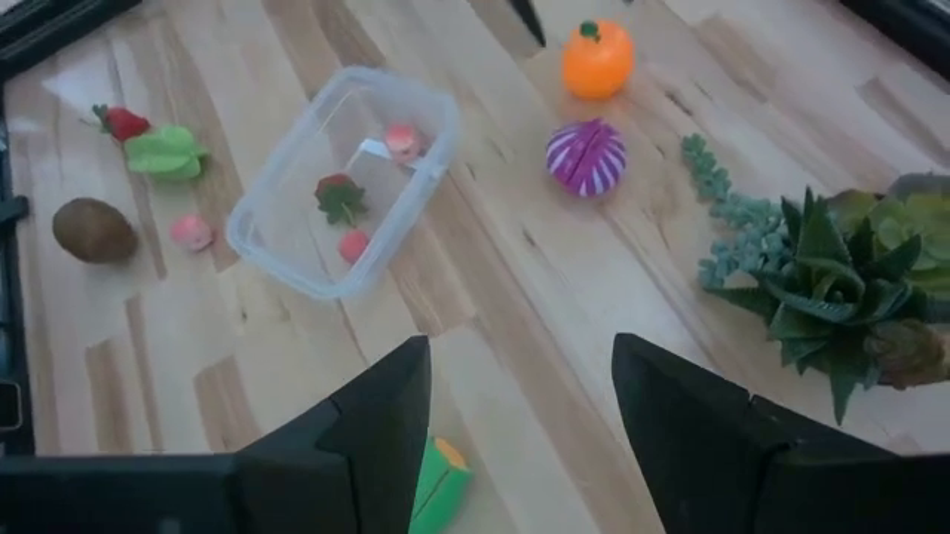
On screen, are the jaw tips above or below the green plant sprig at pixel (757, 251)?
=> Below.
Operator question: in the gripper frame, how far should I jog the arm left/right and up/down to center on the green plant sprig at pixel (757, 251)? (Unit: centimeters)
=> 14.3 centimeters right / 2.7 centimeters down.
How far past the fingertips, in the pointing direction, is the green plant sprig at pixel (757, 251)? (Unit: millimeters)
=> 154 millimeters.
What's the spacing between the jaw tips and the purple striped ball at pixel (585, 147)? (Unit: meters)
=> 0.242 meters.
